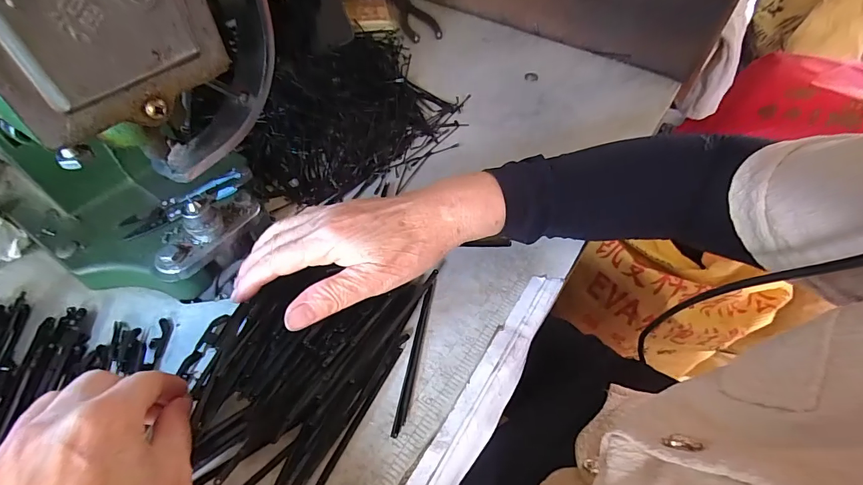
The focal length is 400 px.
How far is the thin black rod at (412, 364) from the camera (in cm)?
27.4
